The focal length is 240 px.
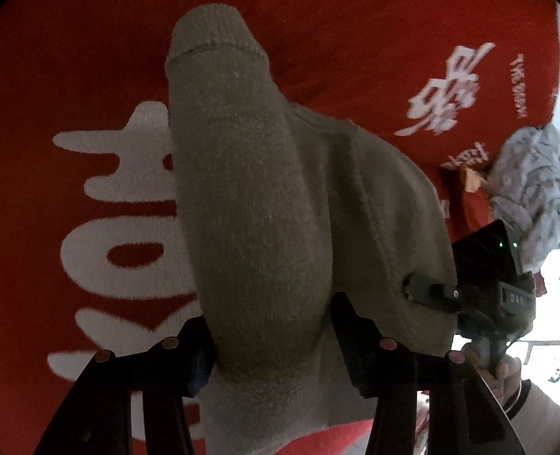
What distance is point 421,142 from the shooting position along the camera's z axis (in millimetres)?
334

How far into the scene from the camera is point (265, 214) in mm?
95

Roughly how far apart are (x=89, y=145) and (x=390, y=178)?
0.266 metres

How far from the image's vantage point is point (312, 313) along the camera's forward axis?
10.4 cm

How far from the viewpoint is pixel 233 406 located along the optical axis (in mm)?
97

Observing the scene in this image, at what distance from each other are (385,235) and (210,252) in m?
0.125

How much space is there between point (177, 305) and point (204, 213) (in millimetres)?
119

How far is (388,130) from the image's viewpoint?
0.924ft

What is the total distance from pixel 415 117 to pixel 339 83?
5.83 inches

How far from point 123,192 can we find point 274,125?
0.149 m

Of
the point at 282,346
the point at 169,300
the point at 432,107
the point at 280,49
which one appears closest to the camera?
the point at 282,346

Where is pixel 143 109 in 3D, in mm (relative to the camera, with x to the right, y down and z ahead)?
(-118, -103, 169)

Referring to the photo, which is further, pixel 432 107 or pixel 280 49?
pixel 432 107

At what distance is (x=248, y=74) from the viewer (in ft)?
0.315

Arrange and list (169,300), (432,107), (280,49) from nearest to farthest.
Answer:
(280,49), (169,300), (432,107)

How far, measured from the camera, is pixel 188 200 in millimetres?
95

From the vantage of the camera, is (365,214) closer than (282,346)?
No

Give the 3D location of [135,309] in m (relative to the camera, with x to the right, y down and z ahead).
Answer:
(-0.113, 0.063, 0.156)

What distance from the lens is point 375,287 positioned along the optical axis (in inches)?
5.82

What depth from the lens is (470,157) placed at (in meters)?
0.444

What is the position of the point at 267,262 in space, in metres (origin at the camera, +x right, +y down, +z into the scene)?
(-0.005, 0.014, 0.093)

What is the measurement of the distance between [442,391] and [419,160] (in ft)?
1.527
